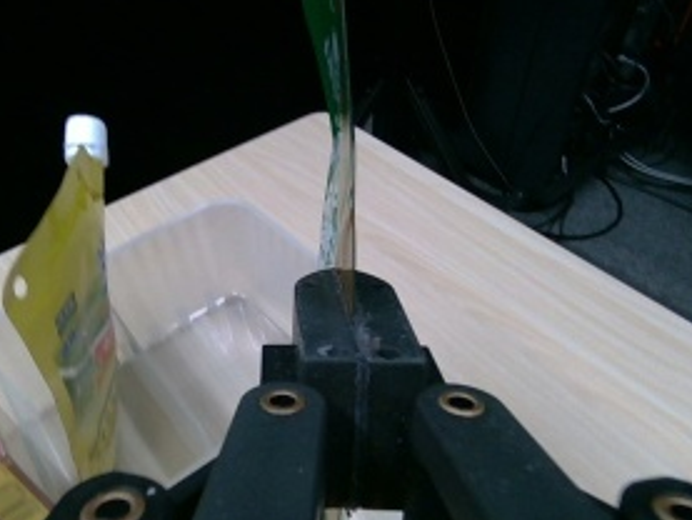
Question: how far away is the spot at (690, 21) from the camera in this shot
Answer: 1.52 meters.

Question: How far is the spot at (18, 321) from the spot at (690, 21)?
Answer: 1.79 meters.

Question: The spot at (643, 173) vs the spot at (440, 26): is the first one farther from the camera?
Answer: Yes.

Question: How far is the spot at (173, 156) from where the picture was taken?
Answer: 1.04 meters.

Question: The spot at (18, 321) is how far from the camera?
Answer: 0.17 meters.

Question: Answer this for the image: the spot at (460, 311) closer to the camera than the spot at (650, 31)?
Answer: Yes.

